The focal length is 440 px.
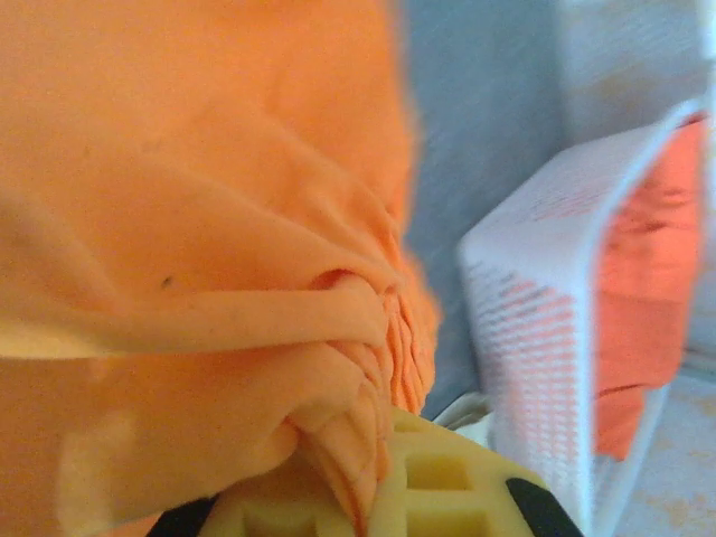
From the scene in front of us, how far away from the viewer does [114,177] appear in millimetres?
137

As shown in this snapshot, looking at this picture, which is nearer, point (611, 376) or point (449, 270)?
point (449, 270)

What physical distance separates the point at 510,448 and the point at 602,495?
132 mm

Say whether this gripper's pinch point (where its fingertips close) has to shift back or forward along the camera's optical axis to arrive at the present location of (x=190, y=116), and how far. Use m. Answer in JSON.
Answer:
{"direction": "forward", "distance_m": 0.074}

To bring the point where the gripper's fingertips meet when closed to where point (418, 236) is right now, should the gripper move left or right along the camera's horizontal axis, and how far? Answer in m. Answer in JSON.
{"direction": "right", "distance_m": 0.037}

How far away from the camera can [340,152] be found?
0.700 ft

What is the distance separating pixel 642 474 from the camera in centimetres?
48.0

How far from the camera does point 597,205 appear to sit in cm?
24.1

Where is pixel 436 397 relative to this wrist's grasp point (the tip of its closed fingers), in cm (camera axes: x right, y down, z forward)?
(5.8, 6.9, 24.8)

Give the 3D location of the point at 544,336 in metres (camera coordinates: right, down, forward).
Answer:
(0.114, 0.045, 0.273)

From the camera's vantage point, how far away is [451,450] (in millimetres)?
71

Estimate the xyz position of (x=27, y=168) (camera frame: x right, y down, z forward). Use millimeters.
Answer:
(-100, -29, 129)

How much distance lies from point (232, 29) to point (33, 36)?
7.0cm

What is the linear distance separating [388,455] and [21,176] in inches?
5.23

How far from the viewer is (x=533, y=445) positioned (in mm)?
342

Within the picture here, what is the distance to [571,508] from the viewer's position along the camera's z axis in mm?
328

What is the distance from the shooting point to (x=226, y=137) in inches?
6.76

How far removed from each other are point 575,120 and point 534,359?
28.8 centimetres

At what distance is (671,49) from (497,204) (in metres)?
0.22

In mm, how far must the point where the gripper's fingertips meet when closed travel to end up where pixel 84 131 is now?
129

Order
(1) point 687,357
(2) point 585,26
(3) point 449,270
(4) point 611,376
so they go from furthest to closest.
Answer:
(1) point 687,357 → (4) point 611,376 → (2) point 585,26 → (3) point 449,270

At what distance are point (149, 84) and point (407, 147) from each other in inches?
5.83

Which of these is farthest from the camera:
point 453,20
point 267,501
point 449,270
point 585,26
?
point 585,26

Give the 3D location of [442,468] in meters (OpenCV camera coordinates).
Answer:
(0.013, 0.033, 0.071)

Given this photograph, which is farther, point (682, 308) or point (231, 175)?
point (682, 308)

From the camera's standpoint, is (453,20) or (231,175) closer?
(231,175)

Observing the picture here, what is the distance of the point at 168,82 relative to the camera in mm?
162
